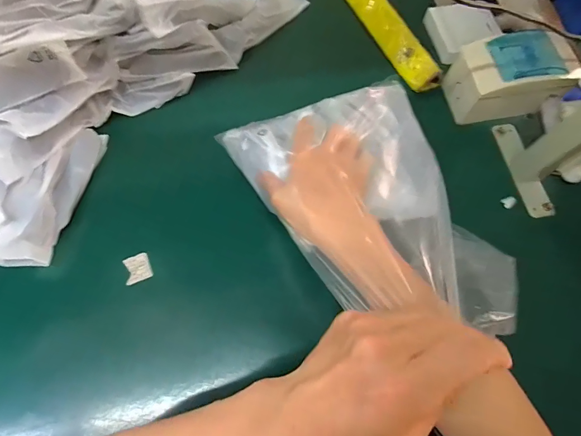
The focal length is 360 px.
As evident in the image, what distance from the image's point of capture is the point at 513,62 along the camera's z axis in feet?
1.390

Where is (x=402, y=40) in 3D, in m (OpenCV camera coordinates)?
(0.155, -0.246, 0.495)

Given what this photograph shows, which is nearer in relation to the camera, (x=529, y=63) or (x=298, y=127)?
(x=298, y=127)

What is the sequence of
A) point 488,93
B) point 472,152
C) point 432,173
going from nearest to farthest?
1. point 432,173
2. point 488,93
3. point 472,152

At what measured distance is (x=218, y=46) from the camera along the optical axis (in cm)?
47.4

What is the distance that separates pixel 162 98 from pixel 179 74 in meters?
0.038

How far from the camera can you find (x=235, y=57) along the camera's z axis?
48.9cm

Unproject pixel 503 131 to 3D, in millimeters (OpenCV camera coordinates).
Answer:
(284, -116, 476)

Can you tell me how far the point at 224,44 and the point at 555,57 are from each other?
1.353 feet

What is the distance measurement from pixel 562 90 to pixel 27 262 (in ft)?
2.145

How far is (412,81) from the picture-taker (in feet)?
1.606

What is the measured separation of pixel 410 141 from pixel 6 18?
456mm

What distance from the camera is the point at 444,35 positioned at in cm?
50.5

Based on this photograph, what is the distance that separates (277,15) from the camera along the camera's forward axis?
0.509 metres

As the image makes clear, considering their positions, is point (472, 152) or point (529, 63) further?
point (472, 152)

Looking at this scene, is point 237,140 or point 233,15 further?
point 233,15

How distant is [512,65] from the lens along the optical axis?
42.2 centimetres

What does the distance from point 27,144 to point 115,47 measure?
0.505 ft

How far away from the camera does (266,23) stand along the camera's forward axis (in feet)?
1.649

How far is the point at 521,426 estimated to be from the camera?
0.242m

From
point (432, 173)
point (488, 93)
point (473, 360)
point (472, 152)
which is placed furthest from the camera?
point (472, 152)

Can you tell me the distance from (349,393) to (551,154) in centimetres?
37.8

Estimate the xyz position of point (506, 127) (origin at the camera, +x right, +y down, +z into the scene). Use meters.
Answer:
(0.287, -0.120, 0.476)
